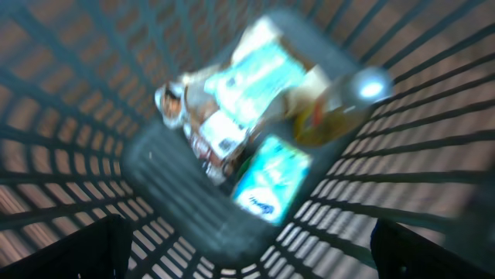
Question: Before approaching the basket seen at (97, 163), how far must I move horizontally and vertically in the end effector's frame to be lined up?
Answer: Left: 16.5 centimeters, then down: 7.0 centimeters.

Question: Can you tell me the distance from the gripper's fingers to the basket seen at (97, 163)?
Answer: 24.2 centimeters.

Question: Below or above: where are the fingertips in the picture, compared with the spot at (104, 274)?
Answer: Above.

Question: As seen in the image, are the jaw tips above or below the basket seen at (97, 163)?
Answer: Below.

